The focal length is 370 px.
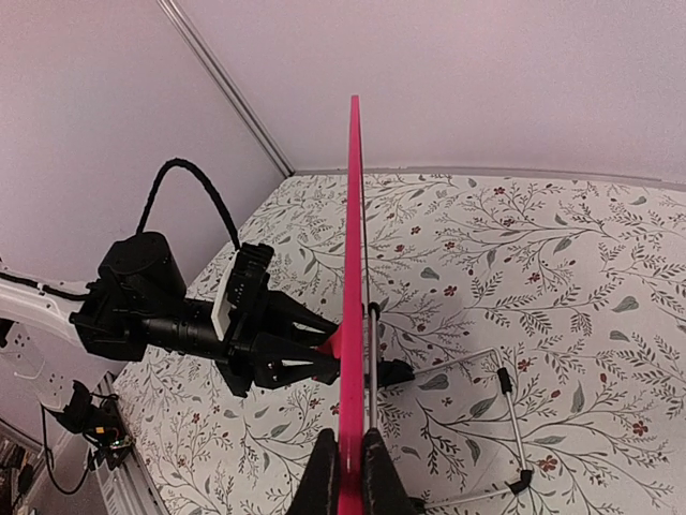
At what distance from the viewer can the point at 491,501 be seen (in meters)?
0.253

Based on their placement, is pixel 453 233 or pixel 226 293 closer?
pixel 226 293

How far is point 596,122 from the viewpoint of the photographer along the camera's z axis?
1.286 ft

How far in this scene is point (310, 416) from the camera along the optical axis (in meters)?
0.414

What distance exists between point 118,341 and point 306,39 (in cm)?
58.7

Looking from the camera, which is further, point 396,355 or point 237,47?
point 237,47

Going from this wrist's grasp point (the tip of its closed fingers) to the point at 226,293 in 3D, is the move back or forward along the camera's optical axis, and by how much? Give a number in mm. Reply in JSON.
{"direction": "forward", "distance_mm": 176}

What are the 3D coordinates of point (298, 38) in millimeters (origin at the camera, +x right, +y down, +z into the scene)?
(-88, -411, 602)

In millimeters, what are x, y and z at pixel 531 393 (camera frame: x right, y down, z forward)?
(180, 132, 305)

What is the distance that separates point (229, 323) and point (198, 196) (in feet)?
2.178

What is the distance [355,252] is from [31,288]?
1.314 ft

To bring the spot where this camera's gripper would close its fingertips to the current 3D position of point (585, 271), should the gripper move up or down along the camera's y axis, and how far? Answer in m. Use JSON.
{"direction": "up", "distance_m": 0.034}

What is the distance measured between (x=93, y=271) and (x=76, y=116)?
35.7 centimetres

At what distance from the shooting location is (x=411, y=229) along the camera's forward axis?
22.22 inches

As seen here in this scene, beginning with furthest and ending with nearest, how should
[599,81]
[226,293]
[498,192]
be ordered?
[498,192] > [599,81] > [226,293]

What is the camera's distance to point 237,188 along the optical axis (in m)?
0.935

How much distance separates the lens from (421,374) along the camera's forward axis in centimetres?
38.3

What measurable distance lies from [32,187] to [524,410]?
3.062 feet

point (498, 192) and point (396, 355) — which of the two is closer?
point (396, 355)

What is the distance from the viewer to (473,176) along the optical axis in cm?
57.7

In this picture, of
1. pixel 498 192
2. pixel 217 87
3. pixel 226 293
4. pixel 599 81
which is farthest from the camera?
pixel 217 87

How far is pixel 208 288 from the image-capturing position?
0.768m

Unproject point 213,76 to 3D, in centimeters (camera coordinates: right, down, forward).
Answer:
(-33.8, -46.1, 82.2)

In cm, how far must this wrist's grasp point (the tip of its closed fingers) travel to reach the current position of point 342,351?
2.7

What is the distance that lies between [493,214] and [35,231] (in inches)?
35.10

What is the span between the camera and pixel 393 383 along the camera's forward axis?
390mm

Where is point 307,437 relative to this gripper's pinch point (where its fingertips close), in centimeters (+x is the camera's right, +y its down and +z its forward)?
(-4.6, 16.1, 30.0)
